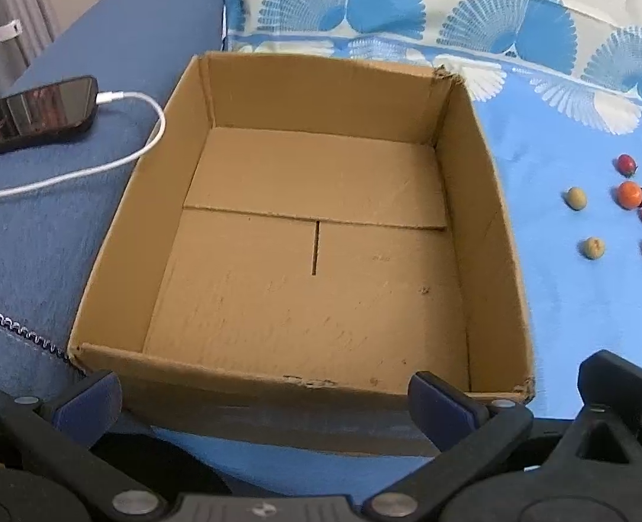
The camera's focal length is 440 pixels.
(1) So how far away from us is pixel (466, 208) in this picture in cm?
Solution: Close to 38.9 cm.
(2) How far away from the viewer does pixel (394, 325) sit in cm?
Solution: I'd estimate 36.1 cm.
(3) How far does pixel (429, 300) sit from pixel (535, 326) in cm?
Solution: Straight line: 13.3 cm.
(4) Depth estimate for pixel (535, 326), please. Report lengths in cm.
Solution: It's about 40.9 cm away.
